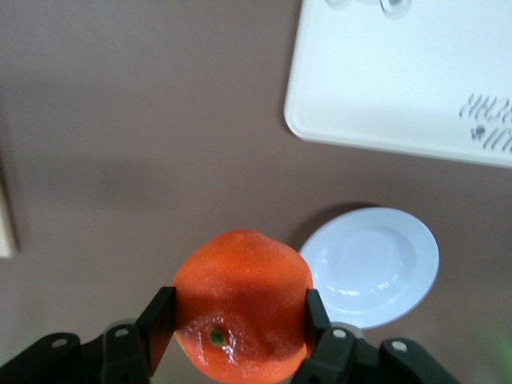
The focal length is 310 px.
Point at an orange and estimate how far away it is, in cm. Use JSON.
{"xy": [242, 286], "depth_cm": 13.6}
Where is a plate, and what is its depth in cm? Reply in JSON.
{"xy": [372, 259], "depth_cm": 48.7}
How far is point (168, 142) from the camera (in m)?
0.408
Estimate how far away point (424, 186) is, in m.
0.446
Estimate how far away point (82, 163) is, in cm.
41.4
